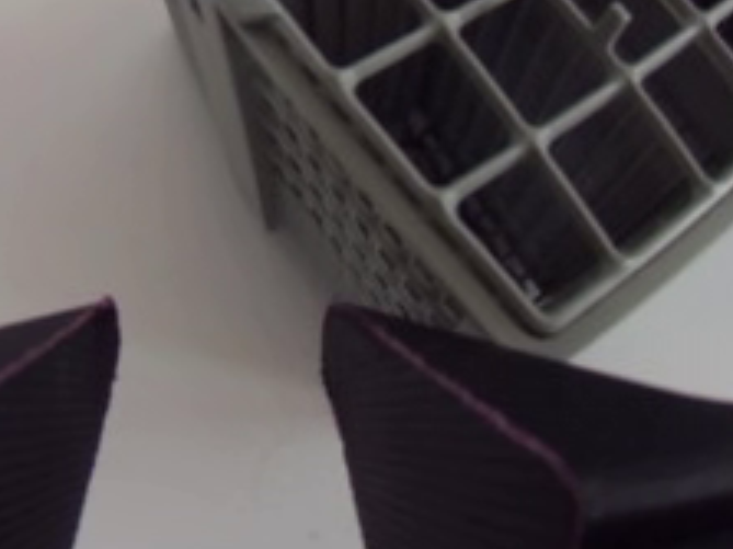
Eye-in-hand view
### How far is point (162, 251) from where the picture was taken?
8.0 inches.

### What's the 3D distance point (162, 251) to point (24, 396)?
About 5.3 inches.

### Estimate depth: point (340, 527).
Point (340, 527) sits about 7.4 inches away.

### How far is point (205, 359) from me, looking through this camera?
The camera is 7.8 inches from point (205, 359).

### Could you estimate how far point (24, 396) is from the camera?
2.8 inches or so.

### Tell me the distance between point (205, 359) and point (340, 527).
Just about 2.3 inches.

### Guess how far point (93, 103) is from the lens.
8.4 inches from the camera.

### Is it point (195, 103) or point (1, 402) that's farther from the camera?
The farther one is point (195, 103).

